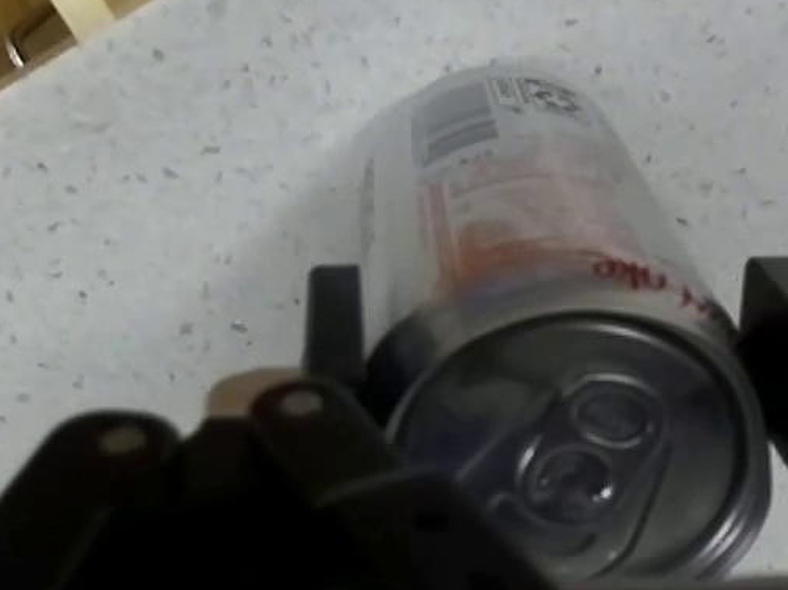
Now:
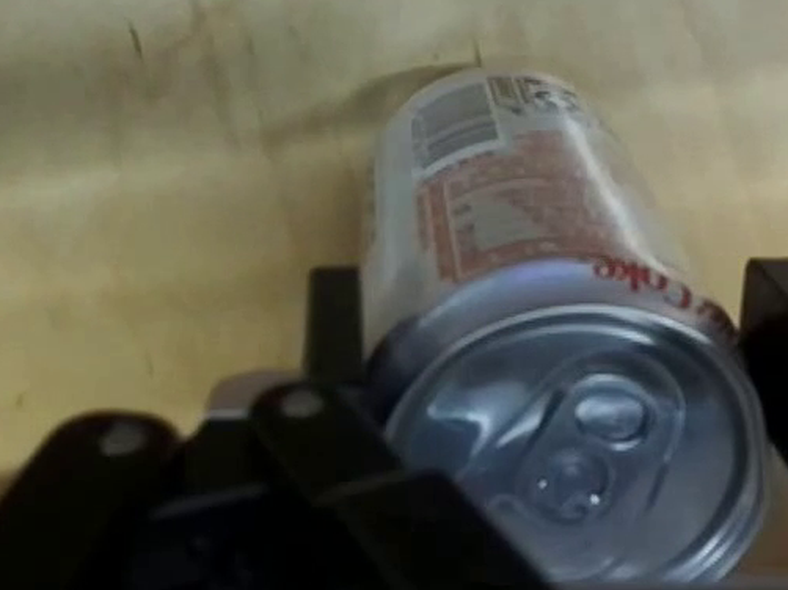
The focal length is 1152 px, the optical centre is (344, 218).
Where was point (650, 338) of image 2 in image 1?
moved
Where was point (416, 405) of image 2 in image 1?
moved
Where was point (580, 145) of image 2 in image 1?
moved
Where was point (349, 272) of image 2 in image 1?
on the gripper
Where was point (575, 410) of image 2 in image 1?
moved
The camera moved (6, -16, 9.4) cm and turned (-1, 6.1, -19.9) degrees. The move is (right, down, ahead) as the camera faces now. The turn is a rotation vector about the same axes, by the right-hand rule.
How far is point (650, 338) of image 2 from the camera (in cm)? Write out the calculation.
Same point in image 1: it moved, so can't triangulate
Depth by eye ≈ 15.0 cm
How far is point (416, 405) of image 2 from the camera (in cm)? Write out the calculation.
Same point in image 1: it moved, so can't triangulate
Depth by eye ≈ 15.1 cm
